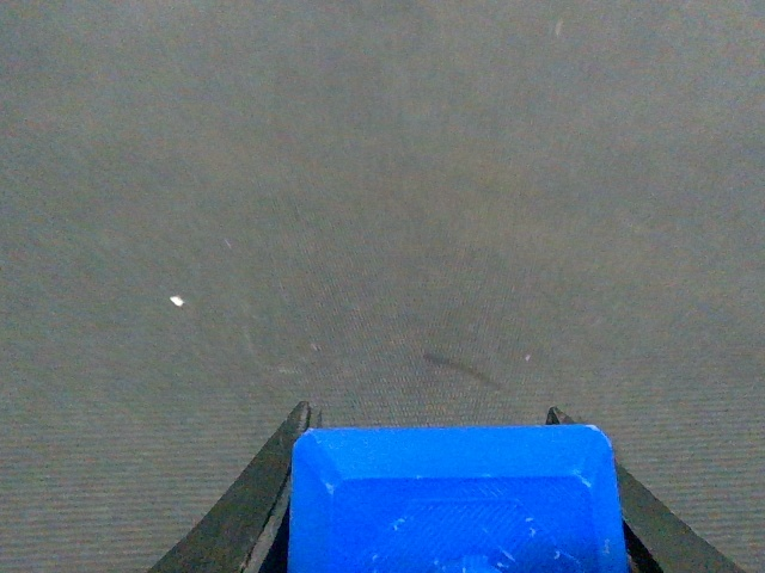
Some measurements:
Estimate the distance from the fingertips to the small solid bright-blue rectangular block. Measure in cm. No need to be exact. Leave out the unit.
4

